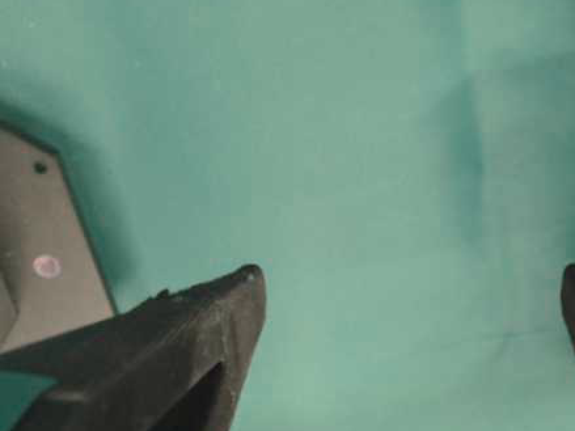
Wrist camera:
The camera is 36 centimeters above the tabletop.
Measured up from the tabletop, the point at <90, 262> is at 2 centimeters.
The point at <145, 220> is 0 centimeters above the tabletop.
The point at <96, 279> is 2 centimeters above the tabletop.
